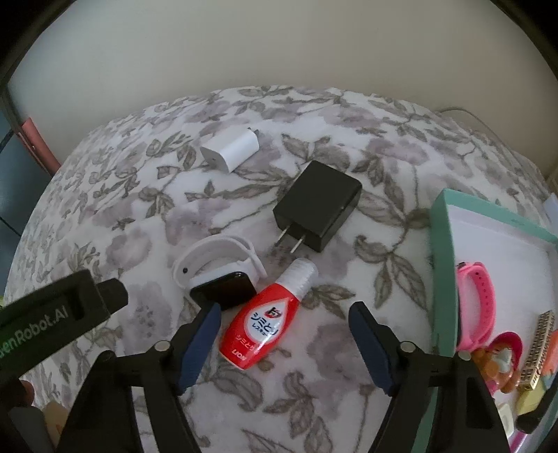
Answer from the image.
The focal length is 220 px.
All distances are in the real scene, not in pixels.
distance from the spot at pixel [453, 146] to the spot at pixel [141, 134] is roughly 48 centimetres
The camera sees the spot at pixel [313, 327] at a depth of 12 centimetres.
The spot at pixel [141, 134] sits 28 centimetres from the camera.
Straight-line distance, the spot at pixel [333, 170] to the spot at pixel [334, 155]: 5 centimetres.
